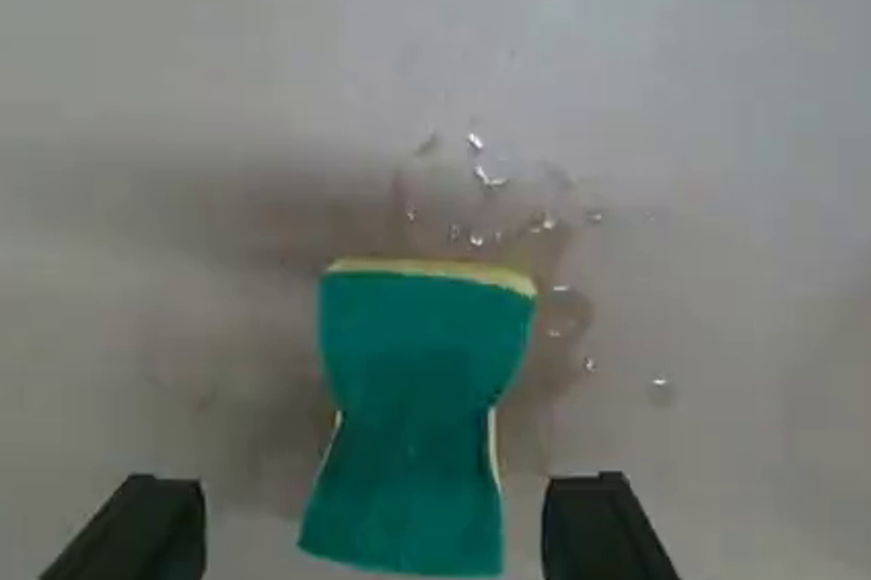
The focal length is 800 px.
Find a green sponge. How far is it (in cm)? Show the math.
Pixel: (421, 336)
Edge pixels: (406, 572), (430, 262)
Size in the image = sqrt((430 - 406)^2 + (572 - 262)^2) = 311 px
Real size ≈ 10.2 cm
Depth = focal length * real size / size in the image = 800 * 10.2 / 311 = 26.2 cm
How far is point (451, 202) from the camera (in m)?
0.275
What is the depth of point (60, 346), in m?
0.284
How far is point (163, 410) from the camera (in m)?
0.288
